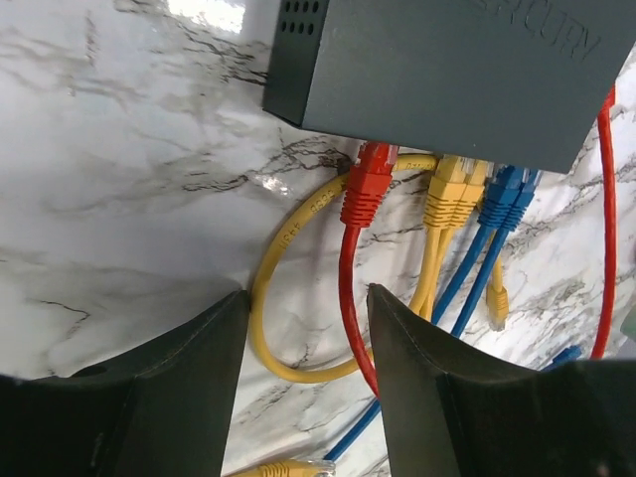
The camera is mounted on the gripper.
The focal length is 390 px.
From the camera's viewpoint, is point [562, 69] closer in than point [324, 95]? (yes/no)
no
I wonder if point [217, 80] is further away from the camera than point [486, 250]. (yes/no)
no
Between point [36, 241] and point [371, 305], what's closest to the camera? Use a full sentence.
Between point [36, 241] and point [371, 305], the one closer to the camera is point [36, 241].
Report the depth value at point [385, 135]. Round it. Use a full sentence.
The distance between the lens and point [385, 135] is 12 centimetres.
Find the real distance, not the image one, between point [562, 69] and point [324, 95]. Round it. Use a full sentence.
In the real scene, point [562, 69] and point [324, 95] are separated by 11 centimetres, point to point.
